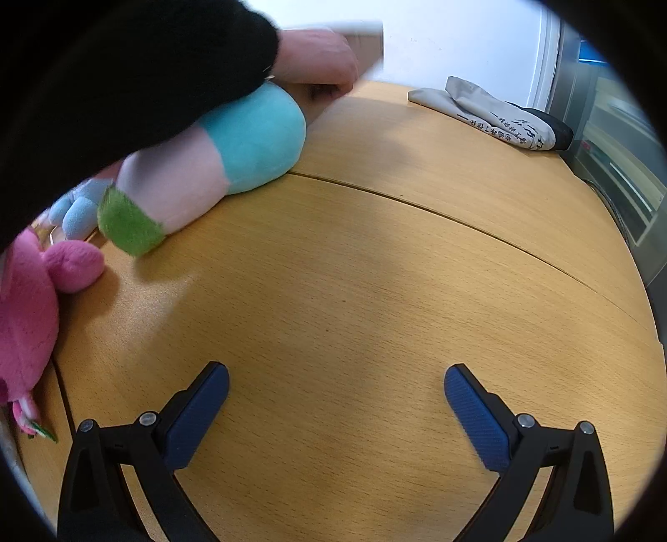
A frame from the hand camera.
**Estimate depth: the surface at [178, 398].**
76mm

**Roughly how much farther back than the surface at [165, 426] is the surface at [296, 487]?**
34mm

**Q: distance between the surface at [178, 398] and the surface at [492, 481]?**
154mm

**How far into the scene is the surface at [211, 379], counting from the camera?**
95mm

